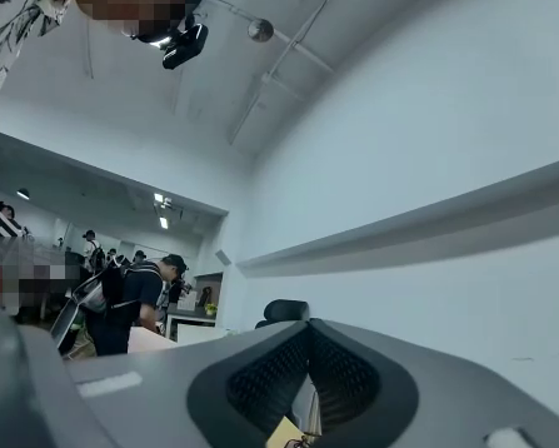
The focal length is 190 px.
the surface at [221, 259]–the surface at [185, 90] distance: 2.15 metres.
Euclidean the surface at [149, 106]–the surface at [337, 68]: 2.42 metres.
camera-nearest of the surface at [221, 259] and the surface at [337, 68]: The surface at [337, 68].
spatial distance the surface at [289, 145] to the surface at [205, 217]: 3.98 metres.
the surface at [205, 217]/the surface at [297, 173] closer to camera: The surface at [297, 173].
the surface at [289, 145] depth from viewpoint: 1.74 metres.
